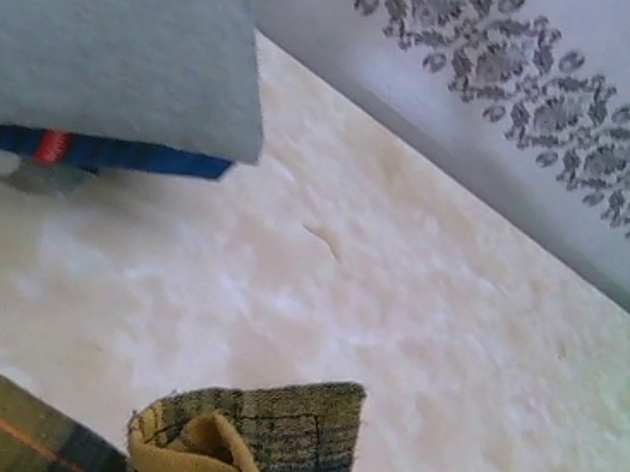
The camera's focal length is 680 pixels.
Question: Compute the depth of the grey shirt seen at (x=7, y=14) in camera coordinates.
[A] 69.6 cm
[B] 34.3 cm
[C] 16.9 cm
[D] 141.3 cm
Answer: C

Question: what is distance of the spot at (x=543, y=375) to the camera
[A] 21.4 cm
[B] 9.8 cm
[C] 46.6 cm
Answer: C

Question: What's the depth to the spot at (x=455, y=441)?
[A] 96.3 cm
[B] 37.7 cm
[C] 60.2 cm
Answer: B

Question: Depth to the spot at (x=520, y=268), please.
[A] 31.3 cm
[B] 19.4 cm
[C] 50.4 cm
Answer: C

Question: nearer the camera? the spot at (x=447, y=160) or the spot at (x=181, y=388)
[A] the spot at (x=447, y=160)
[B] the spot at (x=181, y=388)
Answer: B

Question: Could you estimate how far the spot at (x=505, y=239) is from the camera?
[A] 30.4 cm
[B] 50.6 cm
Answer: B

